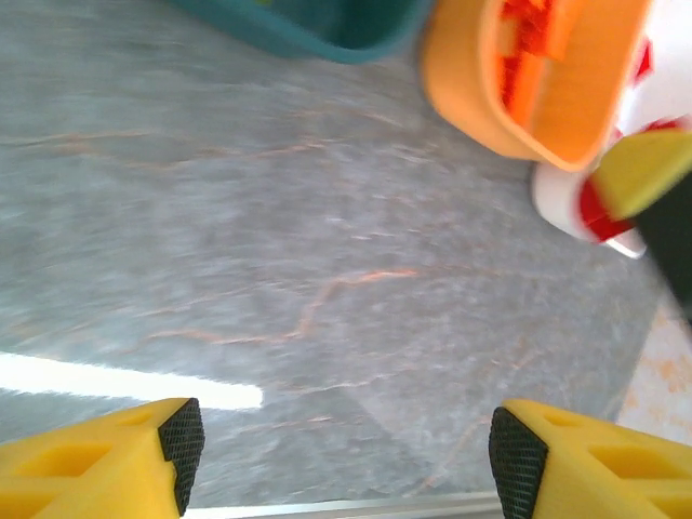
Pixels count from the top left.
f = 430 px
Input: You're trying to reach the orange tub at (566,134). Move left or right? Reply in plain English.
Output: The lateral correction needed for the orange tub at (566,134) is to the right.
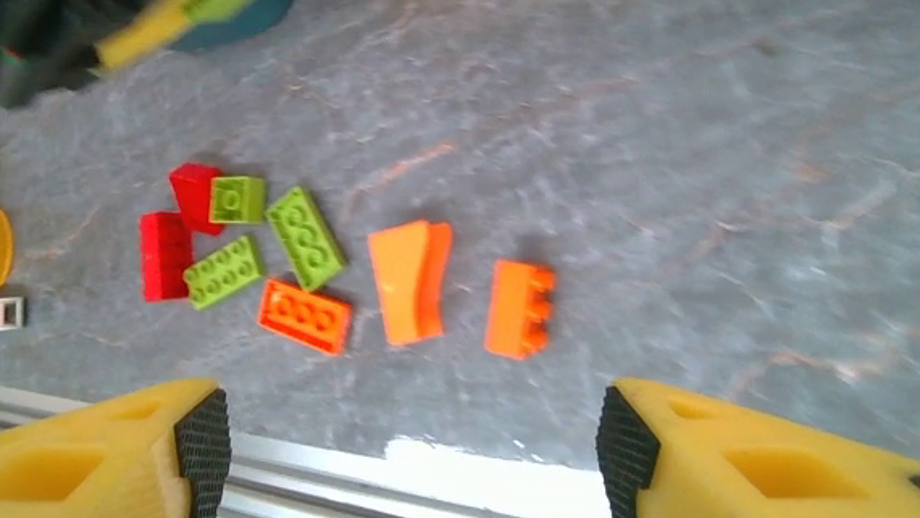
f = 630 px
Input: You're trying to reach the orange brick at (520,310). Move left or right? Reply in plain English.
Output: The lateral correction needed for the orange brick at (520,310) is to the right.
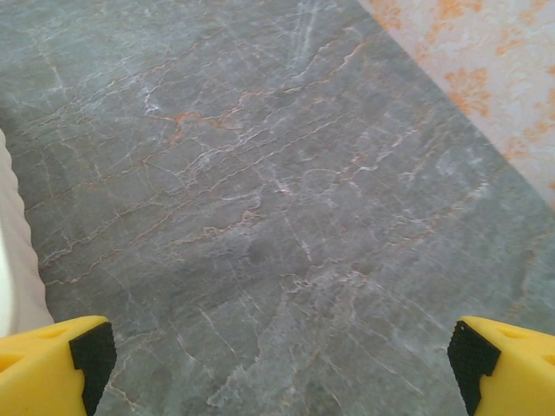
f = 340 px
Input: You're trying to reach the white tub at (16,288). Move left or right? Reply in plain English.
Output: The lateral correction needed for the white tub at (16,288) is to the left.
